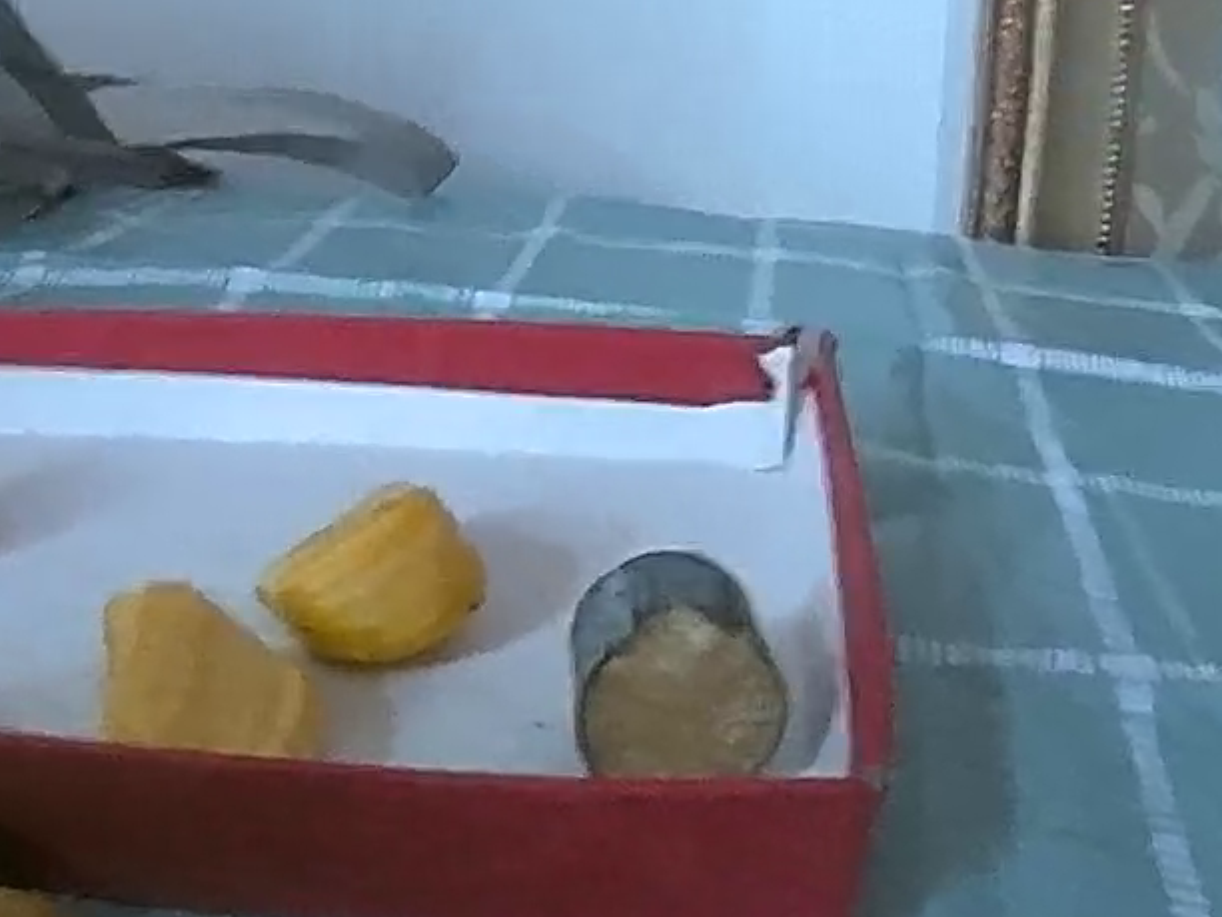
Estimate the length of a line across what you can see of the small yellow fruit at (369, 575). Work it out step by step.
Real span ≈ 3.1 cm
Endpoints: (333, 522), (424, 656)
Span in the image = √((424 - 333)² + (656 - 522)²) = 162 px
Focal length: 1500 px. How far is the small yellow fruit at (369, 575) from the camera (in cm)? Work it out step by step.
Depth = focal length · real span / span in the image = 1500 · 3.1 / 162 = 28.7 cm
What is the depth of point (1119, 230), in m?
0.678
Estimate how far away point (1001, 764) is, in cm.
26.5
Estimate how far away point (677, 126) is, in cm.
79.0
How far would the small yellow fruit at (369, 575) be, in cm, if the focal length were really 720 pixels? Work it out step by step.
Depth = focal length · real span / span in the image = 720 · 3.1 / 162 = 13.8 cm
